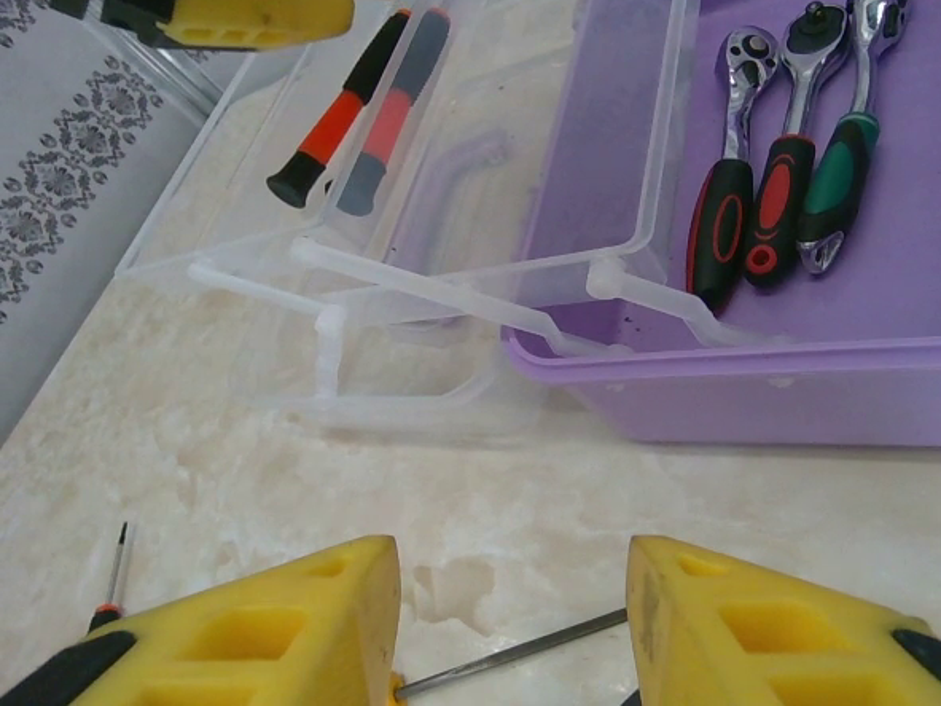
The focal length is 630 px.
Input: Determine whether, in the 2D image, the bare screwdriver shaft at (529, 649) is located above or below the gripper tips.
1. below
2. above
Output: 1.
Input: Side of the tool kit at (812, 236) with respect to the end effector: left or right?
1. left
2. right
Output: 2.
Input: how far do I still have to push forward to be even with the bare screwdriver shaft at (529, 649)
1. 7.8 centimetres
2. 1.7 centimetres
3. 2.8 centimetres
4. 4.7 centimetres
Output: 1.
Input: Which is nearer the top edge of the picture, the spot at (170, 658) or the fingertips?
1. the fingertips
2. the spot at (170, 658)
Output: 1.
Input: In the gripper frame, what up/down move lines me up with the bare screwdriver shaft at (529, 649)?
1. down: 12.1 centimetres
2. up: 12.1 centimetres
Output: 1.
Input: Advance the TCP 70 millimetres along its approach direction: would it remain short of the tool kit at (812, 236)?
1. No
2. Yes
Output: 2.
